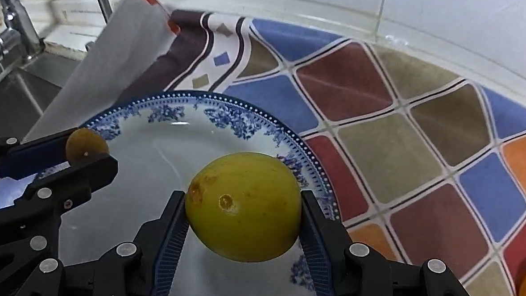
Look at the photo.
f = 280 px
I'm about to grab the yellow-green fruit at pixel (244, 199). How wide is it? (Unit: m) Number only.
0.046
